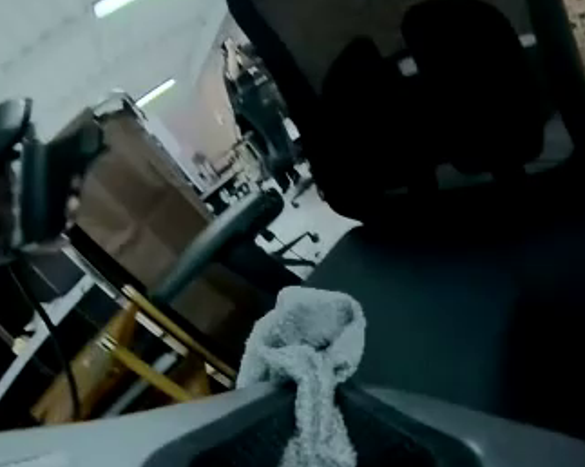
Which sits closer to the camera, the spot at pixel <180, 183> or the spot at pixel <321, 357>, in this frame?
The spot at pixel <321, 357>
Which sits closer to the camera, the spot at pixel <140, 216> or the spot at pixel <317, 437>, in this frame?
The spot at pixel <317, 437>
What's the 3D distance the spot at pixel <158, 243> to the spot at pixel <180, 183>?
Around 6.4 in
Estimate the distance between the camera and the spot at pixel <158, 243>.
Around 26.7 in
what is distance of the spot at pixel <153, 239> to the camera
Around 26.4 in
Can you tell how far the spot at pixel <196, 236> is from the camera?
Around 28.6 in
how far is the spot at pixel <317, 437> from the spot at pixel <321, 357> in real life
Around 1.1 in
